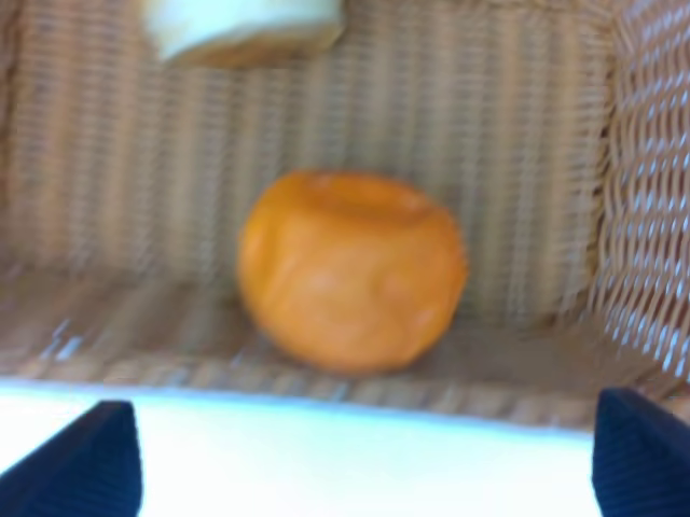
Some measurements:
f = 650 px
The estimated depth of the spot at pixel (610, 269) from the camera is 0.261 m.
Straight-line distance, the spot at pixel (610, 269) to the spot at pixel (535, 335): 0.039 m.
The actual distance between the spot at pixel (181, 288) and the spot at pixel (499, 470) is close to 0.156 m.
From the spot at pixel (498, 462) to the spot at pixel (67, 450) it is 0.221 m.
The camera is separated from the spot at pixel (499, 470) by 0.282 m.
The spot at pixel (498, 462) lies at roughly 0.282 m from the camera.
